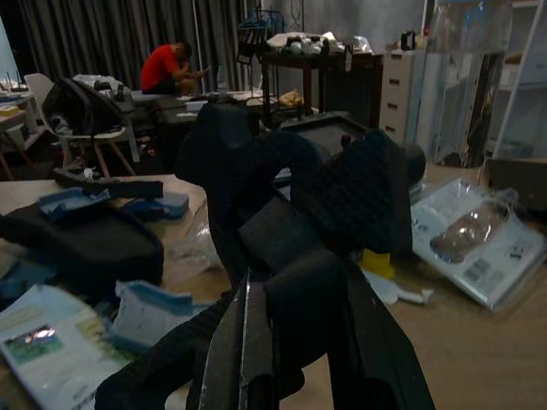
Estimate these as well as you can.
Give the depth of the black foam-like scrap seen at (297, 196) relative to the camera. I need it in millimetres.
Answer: 102
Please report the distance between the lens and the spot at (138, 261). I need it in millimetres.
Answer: 287
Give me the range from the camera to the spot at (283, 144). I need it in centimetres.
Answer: 11
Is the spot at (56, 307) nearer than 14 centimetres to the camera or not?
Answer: no
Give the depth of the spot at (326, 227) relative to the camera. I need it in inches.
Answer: 4
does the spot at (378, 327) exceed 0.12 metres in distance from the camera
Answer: no
